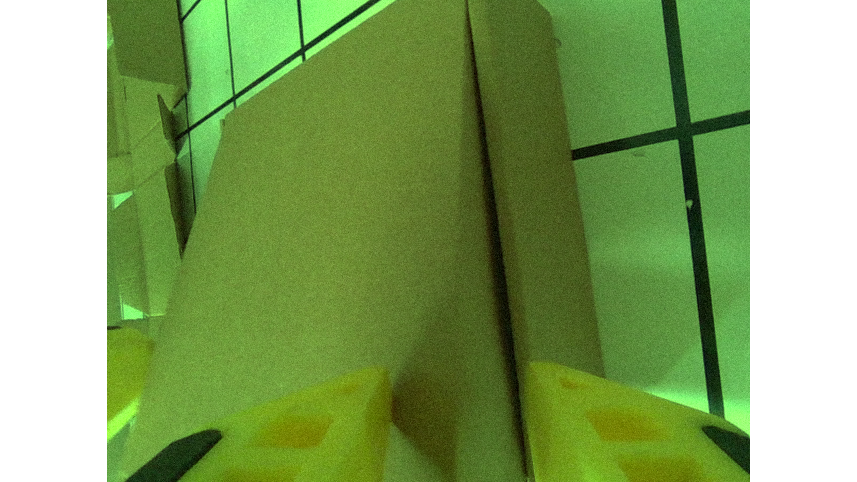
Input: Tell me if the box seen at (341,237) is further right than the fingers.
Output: No
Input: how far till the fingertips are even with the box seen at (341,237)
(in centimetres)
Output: Approx. 3.7 cm
